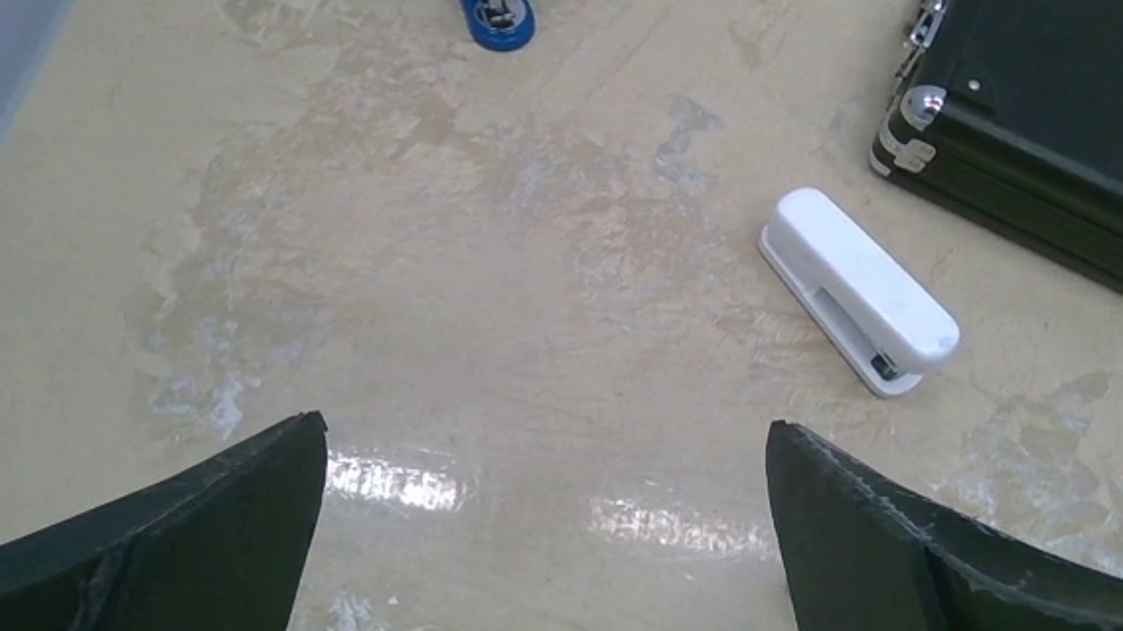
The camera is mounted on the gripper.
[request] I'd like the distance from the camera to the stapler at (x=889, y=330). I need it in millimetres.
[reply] 334 millimetres
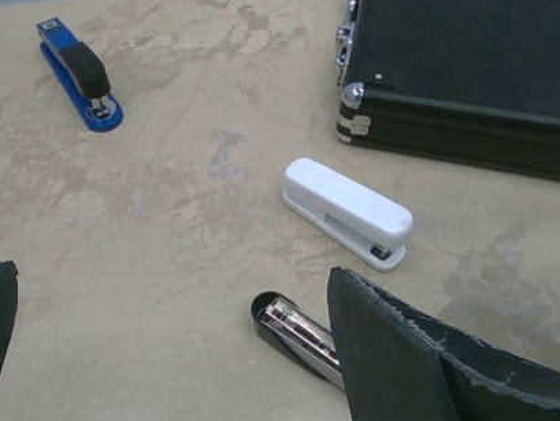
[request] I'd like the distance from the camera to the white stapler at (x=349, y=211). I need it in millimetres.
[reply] 380 millimetres
